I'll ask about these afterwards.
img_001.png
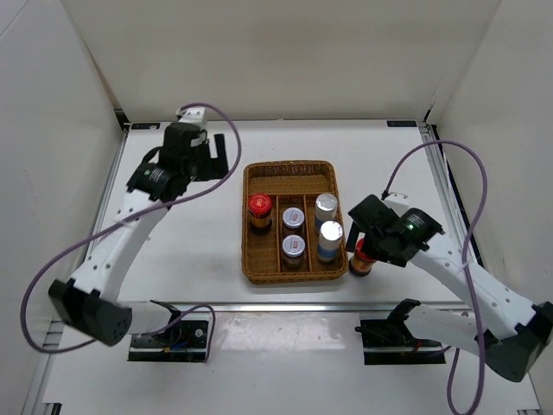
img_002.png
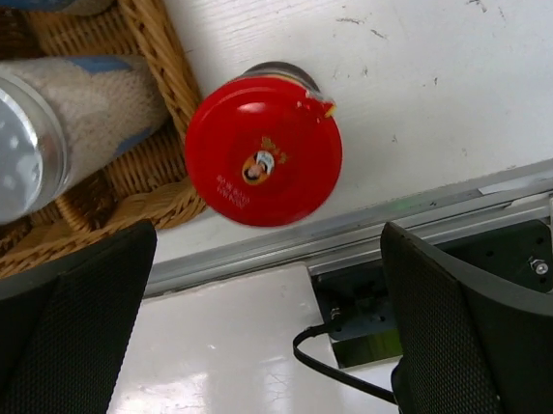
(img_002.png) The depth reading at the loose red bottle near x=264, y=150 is 153 millimeters.
